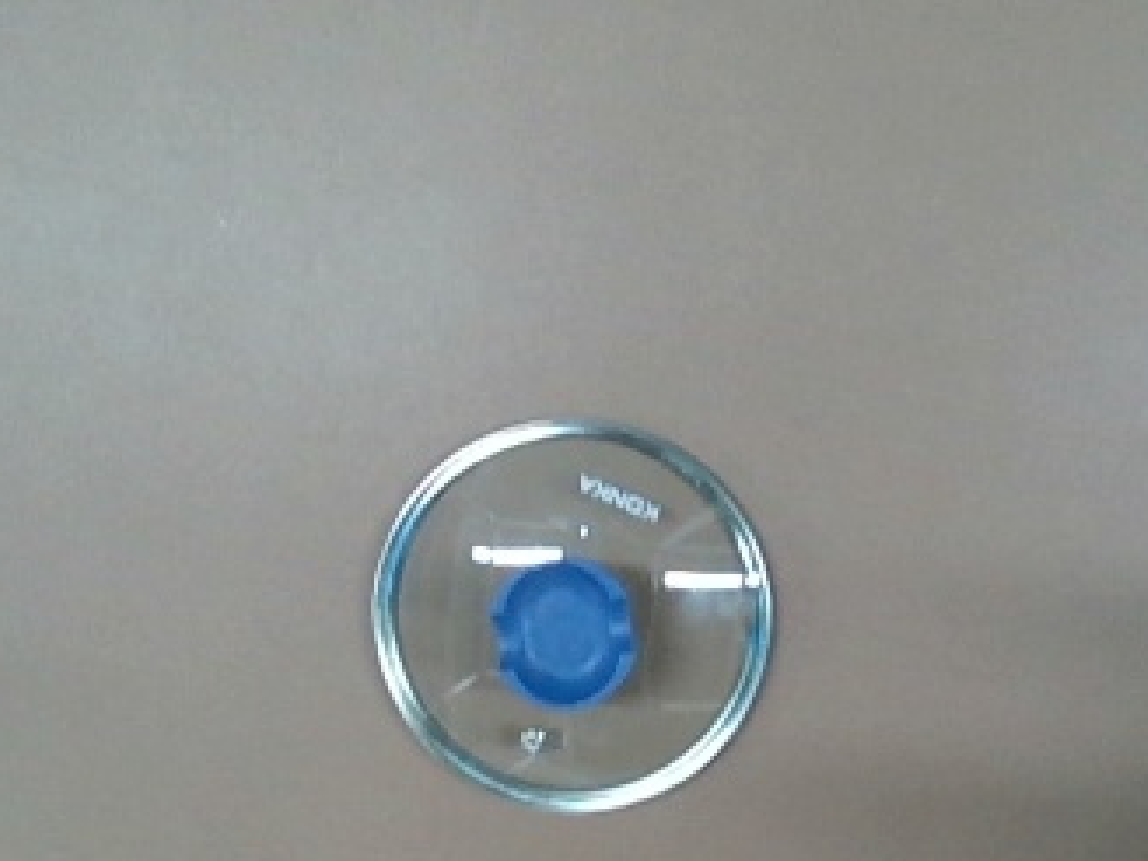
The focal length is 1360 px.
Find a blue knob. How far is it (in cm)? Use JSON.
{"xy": [565, 614], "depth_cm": 54.1}
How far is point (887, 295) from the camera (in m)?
0.57
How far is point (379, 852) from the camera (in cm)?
61.3
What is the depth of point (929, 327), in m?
0.57
